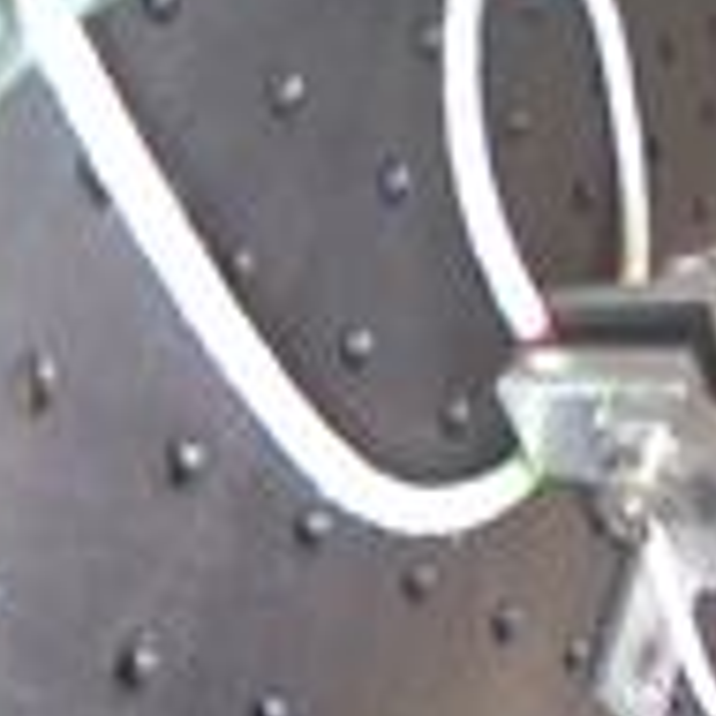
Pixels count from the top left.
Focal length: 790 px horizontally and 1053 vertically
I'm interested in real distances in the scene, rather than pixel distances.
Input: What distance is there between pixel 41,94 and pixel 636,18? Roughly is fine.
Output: ~6 inches
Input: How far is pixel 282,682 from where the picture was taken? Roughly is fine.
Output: ~5 inches
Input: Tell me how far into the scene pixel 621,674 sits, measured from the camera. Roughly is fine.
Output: ~7 inches
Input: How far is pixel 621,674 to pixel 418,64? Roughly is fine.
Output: ~5 inches
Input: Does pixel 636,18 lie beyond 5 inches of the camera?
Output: yes
